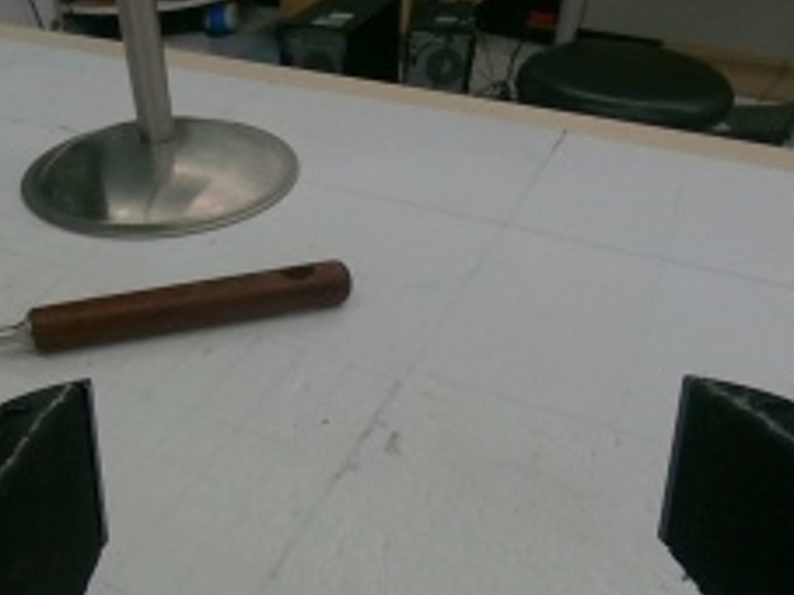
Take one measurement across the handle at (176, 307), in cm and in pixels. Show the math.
True span ≈ 12.2 cm
Opposite edges: (33, 331), (348, 280)
Span in pixels = √((348 − 33)² + (331 − 280)²) = 319 px
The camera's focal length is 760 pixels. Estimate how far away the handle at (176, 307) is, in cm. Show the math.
Depth = focal length × true span / span in pixels = 760 × 12.2 / 319 = 29.1 cm
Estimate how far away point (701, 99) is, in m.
1.078
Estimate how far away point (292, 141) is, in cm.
44.6
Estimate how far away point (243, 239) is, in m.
0.357
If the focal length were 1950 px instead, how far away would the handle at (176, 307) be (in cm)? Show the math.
Depth = focal length × true span / span in pixels = 1950 × 12.2 / 319 = 74.6 cm
